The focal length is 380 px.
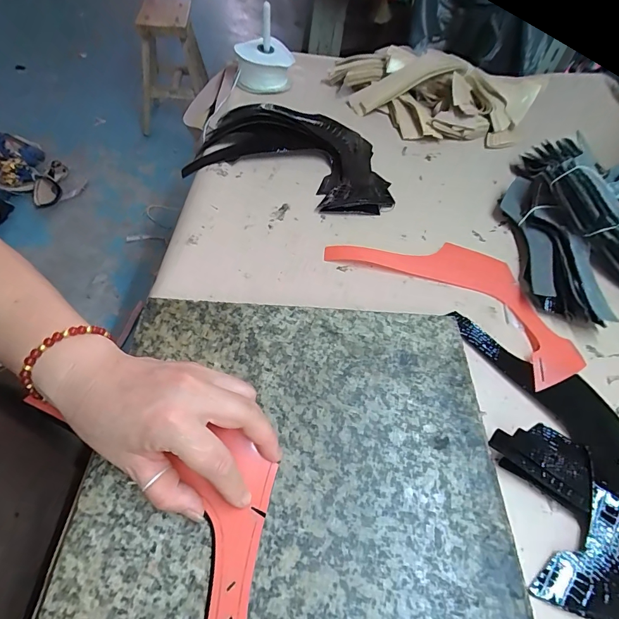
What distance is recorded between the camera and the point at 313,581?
23.9cm

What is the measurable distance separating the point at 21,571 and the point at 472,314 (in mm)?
447

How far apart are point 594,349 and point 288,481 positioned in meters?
0.340

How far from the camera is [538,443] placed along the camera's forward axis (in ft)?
1.037

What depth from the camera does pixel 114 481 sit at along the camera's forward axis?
261 mm

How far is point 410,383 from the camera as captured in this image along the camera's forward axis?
1.070 feet

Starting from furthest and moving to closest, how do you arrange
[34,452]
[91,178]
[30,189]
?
[91,178] > [30,189] > [34,452]

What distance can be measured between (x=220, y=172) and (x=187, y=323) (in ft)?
0.856

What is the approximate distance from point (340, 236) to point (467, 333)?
0.182m

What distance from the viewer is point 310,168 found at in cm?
52.8

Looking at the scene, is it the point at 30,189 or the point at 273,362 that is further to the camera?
the point at 30,189

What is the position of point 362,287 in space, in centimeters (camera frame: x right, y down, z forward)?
(6.0, -2.5, 42.1)

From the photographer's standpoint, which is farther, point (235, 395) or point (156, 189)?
point (156, 189)

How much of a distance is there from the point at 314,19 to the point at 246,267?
1592 millimetres

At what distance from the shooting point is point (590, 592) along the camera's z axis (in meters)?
0.261

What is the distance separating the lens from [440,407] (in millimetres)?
315

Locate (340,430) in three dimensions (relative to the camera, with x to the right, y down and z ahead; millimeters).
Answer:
(25, 95, 296)

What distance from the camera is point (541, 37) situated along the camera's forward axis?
1.112m

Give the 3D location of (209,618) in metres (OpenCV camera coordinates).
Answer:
(-0.059, 0.182, 0.222)

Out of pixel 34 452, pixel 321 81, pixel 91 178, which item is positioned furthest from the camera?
pixel 91 178

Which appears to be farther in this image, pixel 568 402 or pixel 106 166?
pixel 106 166

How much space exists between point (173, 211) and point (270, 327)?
1.267 meters

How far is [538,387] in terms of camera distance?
0.352 meters
